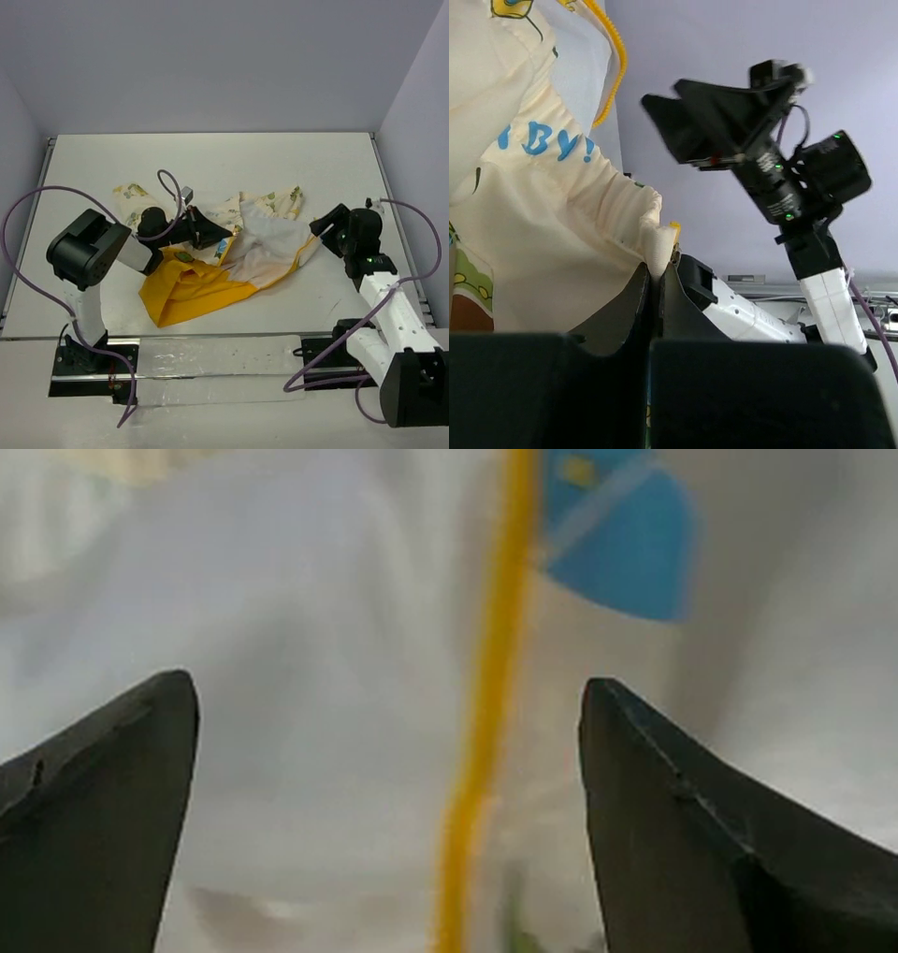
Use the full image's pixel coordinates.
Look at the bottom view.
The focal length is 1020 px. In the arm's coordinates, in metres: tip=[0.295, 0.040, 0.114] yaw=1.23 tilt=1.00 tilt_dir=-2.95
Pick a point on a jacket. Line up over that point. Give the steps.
Jacket: at (294, 583)
Going straight down, the gripper lands at: (542, 669)
Error right in the picture ≈ -0.047 m
Error up in the picture ≈ 0.014 m
Picture right, in the arm's axes = (cos(yaw), sin(yaw)) = (cos(1.23), sin(1.23)) = (0.334, 0.942)
Picture up, in the arm's axes = (-sin(yaw), cos(yaw)) = (-0.942, 0.334)
Move = error right × picture right + error up × picture up = -0.047 × (0.334, 0.942) + 0.014 × (-0.942, 0.334) = (-0.029, -0.040) m
Goal = tip + move = (0.295, 0.040) + (-0.029, -0.040) = (0.266, 0.000) m
Distance to move = √((-0.029)² + (-0.040)²) = 0.049 m
Lined up already (within 0.02 m)? 0.049 ≥ 0.02, so no
